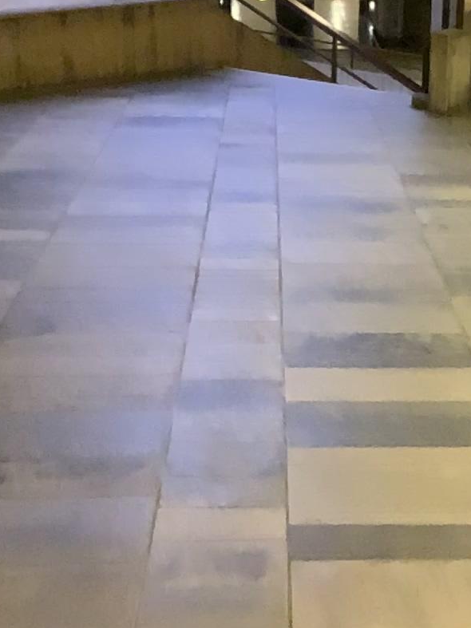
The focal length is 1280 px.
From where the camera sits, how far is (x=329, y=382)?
3.70 meters

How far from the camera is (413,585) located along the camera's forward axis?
8.75 feet

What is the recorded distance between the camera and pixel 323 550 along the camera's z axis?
9.22ft

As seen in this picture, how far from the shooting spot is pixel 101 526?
115 inches

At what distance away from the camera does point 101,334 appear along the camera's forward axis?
4080 mm

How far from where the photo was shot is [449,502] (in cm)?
301
